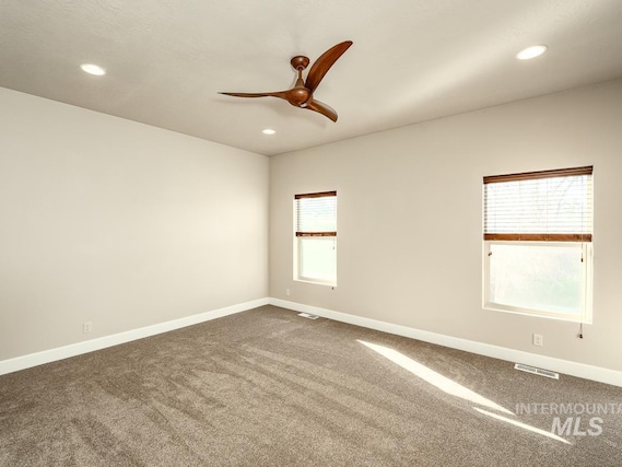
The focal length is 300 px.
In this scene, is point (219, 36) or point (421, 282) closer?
point (219, 36)

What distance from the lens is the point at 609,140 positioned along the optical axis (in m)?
2.90

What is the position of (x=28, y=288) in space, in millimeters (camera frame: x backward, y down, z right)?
(-2912, 551, -2847)

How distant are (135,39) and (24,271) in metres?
2.51

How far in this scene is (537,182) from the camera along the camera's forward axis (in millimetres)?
3268

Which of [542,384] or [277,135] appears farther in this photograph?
[277,135]

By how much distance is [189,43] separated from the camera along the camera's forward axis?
2.19 meters

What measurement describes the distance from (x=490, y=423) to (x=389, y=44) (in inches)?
112

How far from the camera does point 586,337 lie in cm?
298

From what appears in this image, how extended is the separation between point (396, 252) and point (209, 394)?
278cm

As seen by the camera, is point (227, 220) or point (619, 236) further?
point (227, 220)

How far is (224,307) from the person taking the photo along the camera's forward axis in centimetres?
484

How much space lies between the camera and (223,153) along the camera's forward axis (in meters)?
4.81

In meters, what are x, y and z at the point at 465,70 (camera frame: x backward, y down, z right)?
(-2.68, -1.40, 1.31)

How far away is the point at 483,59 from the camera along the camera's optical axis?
2.52m

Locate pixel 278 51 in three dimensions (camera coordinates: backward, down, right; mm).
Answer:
(-2319, -1390, -258)

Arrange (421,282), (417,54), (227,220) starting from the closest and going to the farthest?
(417,54), (421,282), (227,220)

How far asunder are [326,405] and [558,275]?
2.65 metres

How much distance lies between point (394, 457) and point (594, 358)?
7.77ft

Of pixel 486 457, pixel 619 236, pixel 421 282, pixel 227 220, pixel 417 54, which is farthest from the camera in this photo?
pixel 227 220

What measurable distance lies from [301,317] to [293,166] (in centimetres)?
253

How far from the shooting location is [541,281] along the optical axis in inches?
129

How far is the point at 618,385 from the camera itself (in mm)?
2839
